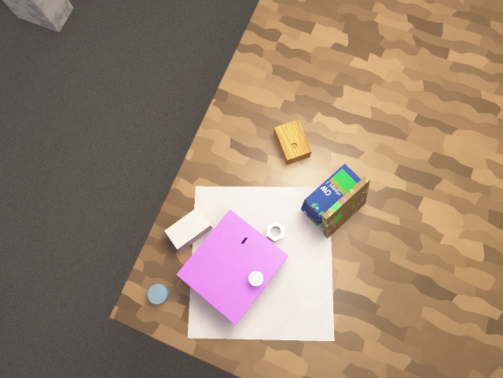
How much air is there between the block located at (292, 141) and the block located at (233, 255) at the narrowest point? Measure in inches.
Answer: 5.7 in
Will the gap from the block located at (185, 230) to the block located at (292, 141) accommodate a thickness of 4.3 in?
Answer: yes
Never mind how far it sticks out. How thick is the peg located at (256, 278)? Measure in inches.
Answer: 1.0 in
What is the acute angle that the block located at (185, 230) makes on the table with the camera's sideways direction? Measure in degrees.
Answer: 36°
